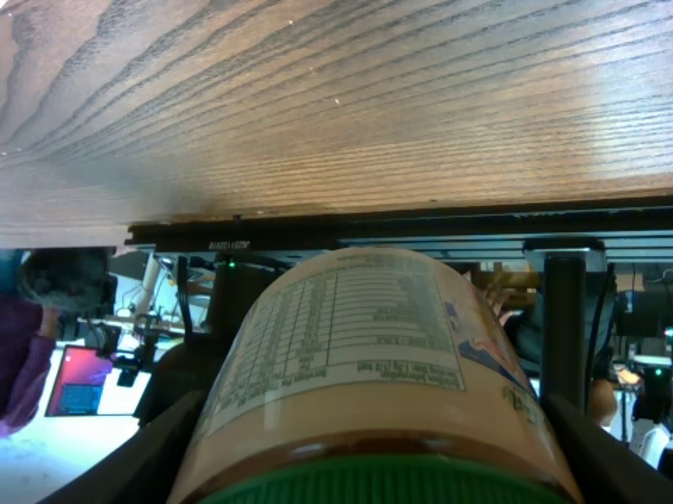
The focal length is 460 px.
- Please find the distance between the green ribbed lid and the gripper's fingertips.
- about 36 millimetres
